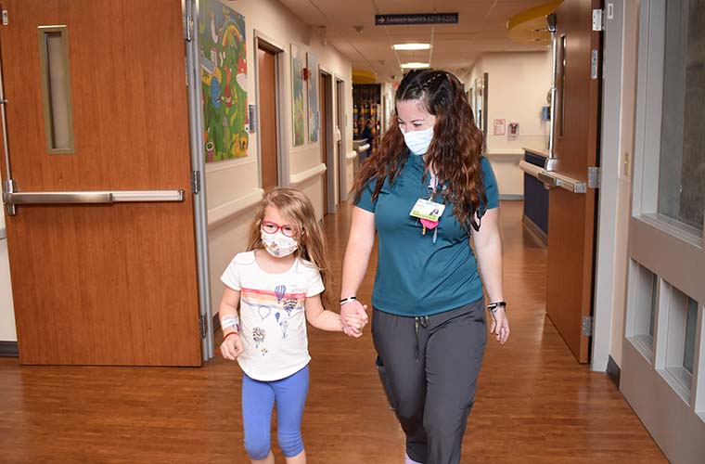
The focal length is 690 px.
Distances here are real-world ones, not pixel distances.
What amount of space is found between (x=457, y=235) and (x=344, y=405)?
5.39 feet

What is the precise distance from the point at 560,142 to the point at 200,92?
7.56ft

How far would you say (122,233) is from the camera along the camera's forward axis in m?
3.93

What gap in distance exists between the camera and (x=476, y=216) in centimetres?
221

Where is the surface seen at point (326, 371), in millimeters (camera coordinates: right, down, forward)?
(-147, 803, 3988)

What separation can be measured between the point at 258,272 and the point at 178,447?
1238 millimetres

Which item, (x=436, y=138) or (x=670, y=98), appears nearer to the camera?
(x=436, y=138)

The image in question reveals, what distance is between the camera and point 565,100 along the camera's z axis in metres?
4.44

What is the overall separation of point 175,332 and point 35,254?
925mm

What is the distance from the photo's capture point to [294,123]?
7715 mm

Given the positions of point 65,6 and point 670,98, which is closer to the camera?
point 670,98

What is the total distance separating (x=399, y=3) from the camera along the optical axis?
23.7ft

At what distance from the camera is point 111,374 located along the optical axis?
12.9ft

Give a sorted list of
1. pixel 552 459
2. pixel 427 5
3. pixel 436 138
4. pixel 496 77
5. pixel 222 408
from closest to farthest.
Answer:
pixel 436 138, pixel 552 459, pixel 222 408, pixel 427 5, pixel 496 77

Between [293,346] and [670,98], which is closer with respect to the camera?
[293,346]

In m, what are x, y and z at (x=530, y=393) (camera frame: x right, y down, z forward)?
(0.93, 0.84, 3.62)

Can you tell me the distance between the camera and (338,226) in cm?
960

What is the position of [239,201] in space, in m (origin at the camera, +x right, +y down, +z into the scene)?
(-0.85, -0.23, 5.22)

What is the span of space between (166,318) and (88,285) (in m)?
0.49

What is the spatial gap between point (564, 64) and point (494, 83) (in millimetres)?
8095

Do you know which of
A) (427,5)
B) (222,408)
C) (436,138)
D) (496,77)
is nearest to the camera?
(436,138)

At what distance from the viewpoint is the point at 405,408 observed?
7.43 feet

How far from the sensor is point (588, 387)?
3.69m
